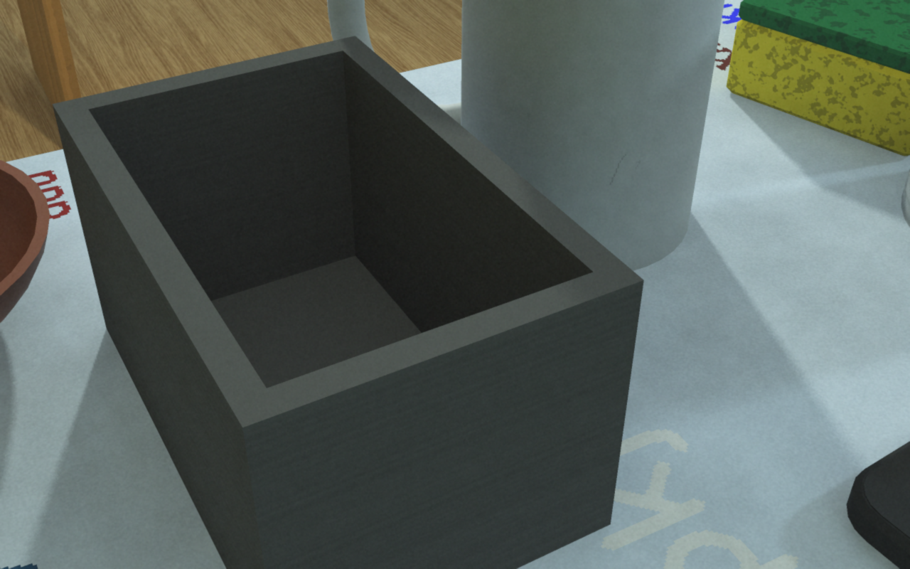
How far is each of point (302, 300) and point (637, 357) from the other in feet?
0.280

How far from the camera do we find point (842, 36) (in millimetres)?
338

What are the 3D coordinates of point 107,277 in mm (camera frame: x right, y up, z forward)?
(-77, 1, 241)

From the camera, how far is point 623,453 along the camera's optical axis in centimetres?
24.0

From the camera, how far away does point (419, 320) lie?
0.267m

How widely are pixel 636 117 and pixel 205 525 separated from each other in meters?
0.137

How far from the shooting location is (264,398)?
0.162m

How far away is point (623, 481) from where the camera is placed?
0.233 meters

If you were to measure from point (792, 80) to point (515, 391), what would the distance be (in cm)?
21.7

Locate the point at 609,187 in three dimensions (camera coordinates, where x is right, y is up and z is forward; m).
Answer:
(0.039, 0.024, 0.275)

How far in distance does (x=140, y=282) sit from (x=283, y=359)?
64 millimetres

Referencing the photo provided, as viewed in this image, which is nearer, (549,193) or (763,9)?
(549,193)

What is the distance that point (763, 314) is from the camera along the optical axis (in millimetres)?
279

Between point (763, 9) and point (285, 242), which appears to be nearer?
point (285, 242)

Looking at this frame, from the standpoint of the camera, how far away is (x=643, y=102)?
26.2 cm

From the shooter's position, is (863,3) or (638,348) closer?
(638,348)

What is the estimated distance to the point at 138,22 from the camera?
2684 millimetres
